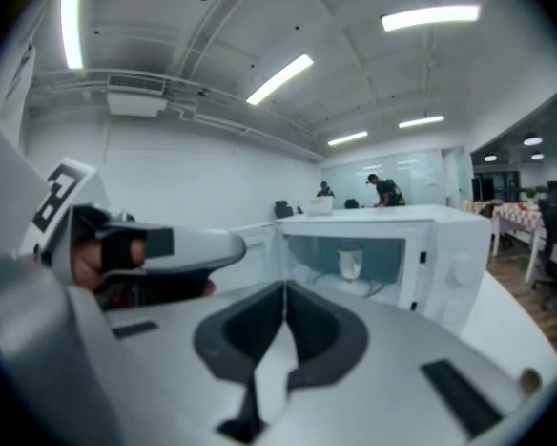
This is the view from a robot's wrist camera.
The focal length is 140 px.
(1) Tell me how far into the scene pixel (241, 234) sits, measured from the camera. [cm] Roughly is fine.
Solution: around 30 centimetres
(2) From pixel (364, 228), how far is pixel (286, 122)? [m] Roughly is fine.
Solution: around 4.59 metres
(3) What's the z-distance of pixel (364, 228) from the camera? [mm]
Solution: around 238 millimetres
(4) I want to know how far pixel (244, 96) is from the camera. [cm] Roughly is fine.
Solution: around 268 centimetres
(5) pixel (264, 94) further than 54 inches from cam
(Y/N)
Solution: Y
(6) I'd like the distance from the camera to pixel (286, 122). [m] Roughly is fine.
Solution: around 3.72 metres
